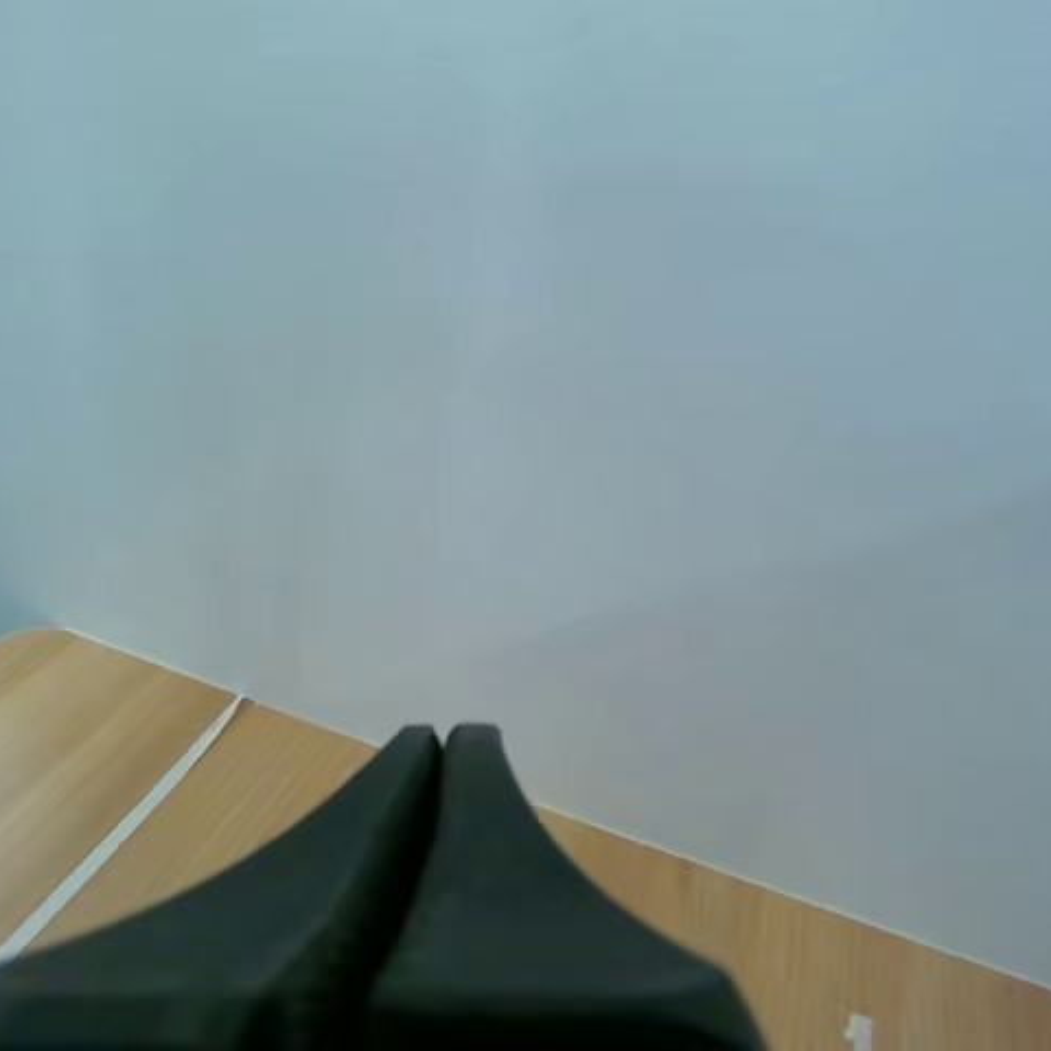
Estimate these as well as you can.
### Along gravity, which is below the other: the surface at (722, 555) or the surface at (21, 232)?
surface at (722, 555)

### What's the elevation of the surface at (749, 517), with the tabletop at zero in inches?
10.3

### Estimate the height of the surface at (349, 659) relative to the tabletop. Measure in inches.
3.1

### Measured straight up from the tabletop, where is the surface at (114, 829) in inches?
0.0

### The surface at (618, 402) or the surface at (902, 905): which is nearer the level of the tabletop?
surface at (902, 905)

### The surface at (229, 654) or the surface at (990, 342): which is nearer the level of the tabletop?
surface at (229, 654)

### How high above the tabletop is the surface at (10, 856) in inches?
0.0

